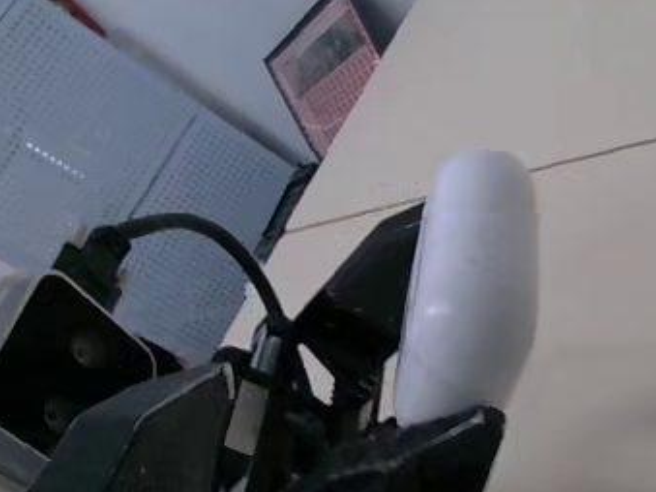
What's the z-distance of pixel column 119, row 343 from the camera, in m?
Answer:
0.201
Depth reading at pixel column 430, row 485, in m?
Answer:
0.121
Tell me the distance between pixel column 119, row 343 and pixel column 43, row 51. Use m.
Answer:
1.302
I'm checking: pixel column 43, row 51 further than 3 m from the camera? Yes or no?
Answer:
no
Give the depth of pixel column 254, row 419 relative to the camera. Use m.
Answer:
0.188
Can you estimate how far pixel column 39, row 183 is from pixel column 254, row 419, in m?
Answer:
1.290
